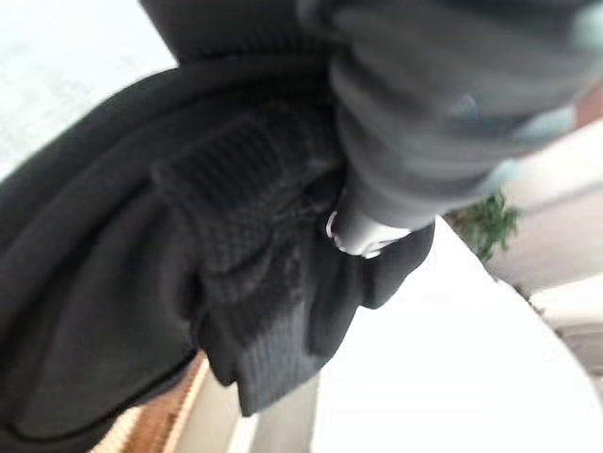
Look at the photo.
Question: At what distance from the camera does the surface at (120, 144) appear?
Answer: 66 mm

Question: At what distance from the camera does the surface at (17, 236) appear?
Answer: 70 mm

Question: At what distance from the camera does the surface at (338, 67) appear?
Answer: 67 mm

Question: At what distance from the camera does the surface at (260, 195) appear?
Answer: 69 mm

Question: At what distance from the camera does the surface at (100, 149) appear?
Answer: 66 mm

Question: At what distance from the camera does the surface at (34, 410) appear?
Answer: 81 mm

